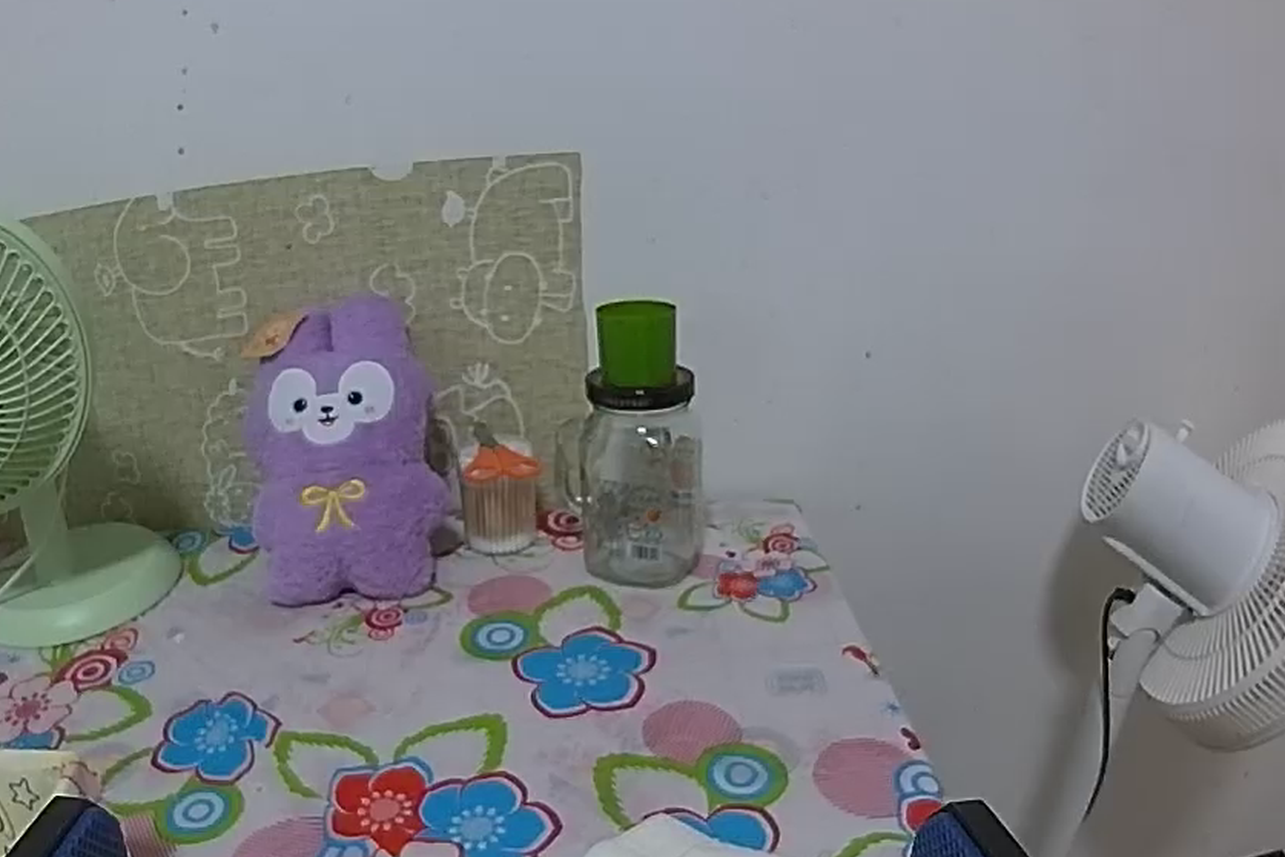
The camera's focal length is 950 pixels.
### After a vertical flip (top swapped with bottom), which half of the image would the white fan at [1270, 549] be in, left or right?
right

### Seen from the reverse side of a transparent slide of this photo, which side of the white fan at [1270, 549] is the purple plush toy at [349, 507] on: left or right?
right

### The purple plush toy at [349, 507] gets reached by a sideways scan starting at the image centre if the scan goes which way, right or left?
left

